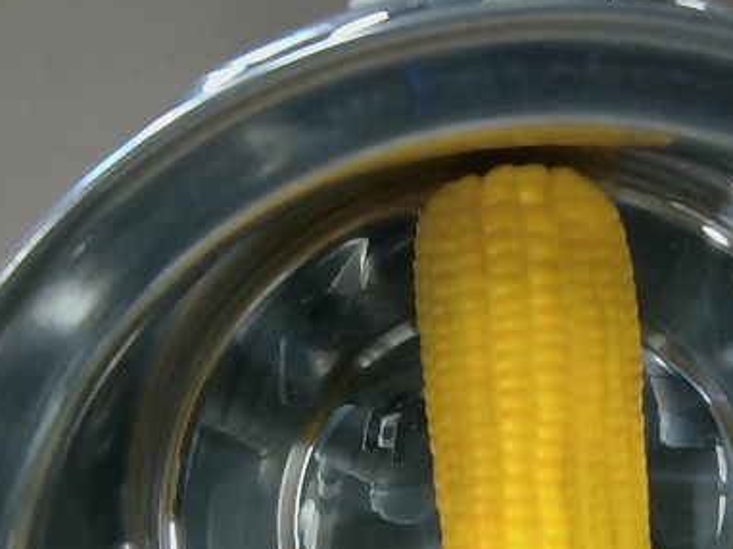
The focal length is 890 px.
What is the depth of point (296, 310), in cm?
21.4
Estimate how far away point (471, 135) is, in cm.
15.0
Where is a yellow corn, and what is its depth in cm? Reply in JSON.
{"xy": [522, 262], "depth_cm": 17.4}
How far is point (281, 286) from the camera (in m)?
0.20
